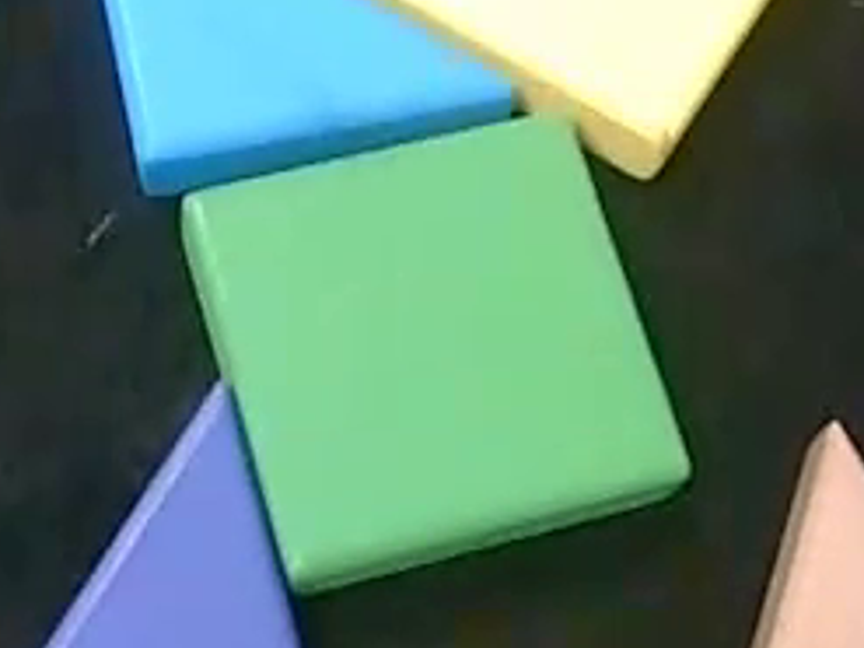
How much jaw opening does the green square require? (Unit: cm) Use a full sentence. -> Width-wise, the green square comes in at 3.5 cm.
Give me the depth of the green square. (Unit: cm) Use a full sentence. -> The depth of the green square is 13.5 cm.
